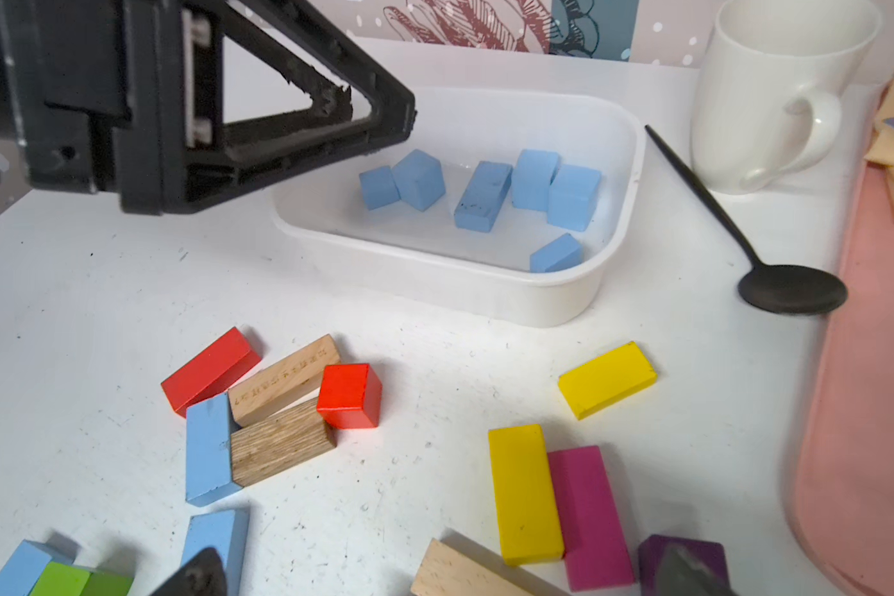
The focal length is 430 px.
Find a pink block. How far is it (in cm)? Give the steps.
Position in the image: (596, 552)
Edges: (560, 524), (617, 513)
Apparent span = √((617 − 560)² + (524 − 513)²) = 58 px
Actual span ≈ 2.8 cm
Distance = focal length × actual span ÷ apparent span = 430 × 2.8 ÷ 58 = 20.8 cm
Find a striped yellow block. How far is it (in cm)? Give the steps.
Position in the image: (528, 523)
Edges: (495, 498), (554, 491)
Apparent span = √((554 − 495)² + (498 − 491)²) = 59 px
Actual span ≈ 2.8 cm
Distance = focal length × actual span ÷ apparent span = 430 × 2.8 ÷ 59 = 20.4 cm
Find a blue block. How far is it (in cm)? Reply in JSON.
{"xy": [6, 595], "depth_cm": 24.0}
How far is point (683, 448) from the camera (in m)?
0.23
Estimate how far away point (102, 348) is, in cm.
34.8
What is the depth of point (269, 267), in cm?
36.5
